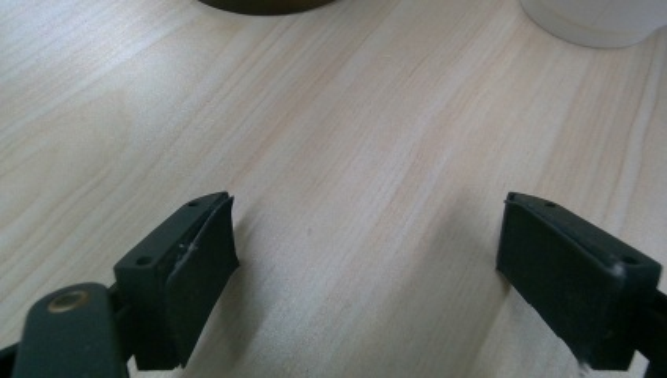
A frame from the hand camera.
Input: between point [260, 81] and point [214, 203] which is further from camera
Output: point [260, 81]
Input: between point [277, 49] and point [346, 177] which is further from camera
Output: point [277, 49]
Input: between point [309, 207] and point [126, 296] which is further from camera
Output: point [309, 207]
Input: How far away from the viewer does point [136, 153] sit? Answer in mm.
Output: ~121 millimeters
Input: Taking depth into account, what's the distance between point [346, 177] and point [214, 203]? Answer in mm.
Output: ~49 millimeters
